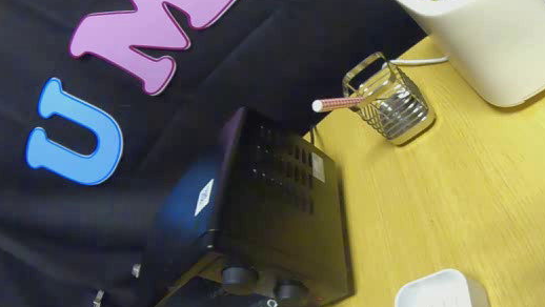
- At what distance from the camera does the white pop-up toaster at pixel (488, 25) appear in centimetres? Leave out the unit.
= 24.4
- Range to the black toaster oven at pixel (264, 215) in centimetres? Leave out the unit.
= 35.0
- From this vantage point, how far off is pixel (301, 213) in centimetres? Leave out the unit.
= 38.9
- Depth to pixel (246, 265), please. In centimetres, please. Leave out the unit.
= 30.8
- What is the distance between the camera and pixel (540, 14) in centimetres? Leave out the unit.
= 22.5
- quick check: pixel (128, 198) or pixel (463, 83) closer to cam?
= pixel (463, 83)
